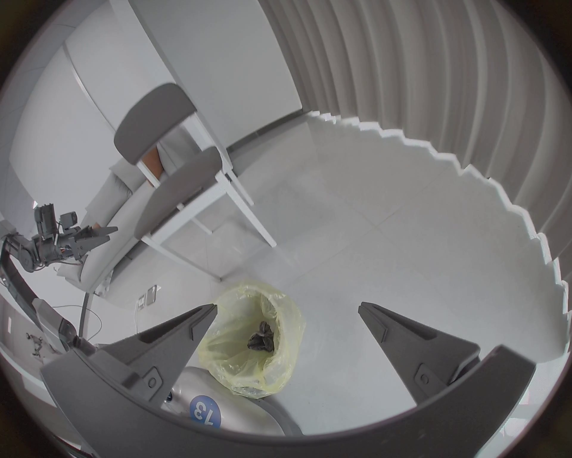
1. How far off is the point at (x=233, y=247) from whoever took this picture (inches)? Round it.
Somewhere near 32 inches.
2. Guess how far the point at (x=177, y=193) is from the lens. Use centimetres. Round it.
38 centimetres or so.
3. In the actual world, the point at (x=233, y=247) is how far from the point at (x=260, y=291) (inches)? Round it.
It comes to 21 inches.
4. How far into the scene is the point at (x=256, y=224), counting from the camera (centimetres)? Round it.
Its depth is about 59 centimetres.
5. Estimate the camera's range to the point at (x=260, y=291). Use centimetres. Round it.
About 34 centimetres from the camera.
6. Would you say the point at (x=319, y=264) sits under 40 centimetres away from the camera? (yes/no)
No
